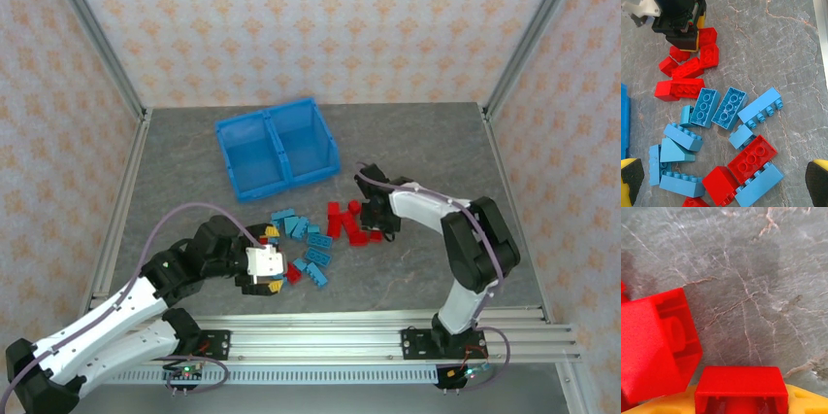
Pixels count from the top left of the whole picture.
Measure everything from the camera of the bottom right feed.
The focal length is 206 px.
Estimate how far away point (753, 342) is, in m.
0.094
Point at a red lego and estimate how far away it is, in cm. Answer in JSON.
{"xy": [742, 389], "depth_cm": 7.4}
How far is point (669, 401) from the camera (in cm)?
7.3
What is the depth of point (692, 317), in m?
0.091
